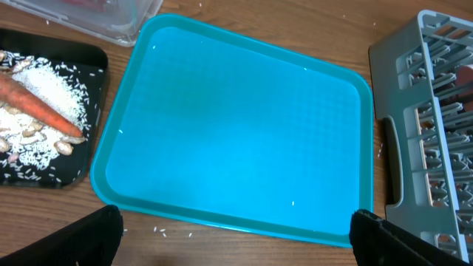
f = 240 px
left or right from the fingertips to the black tray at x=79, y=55: Left.
remaining fingertip advance to the carrot: 21 centimetres.
the carrot lateral side vs the fingertips: Left.
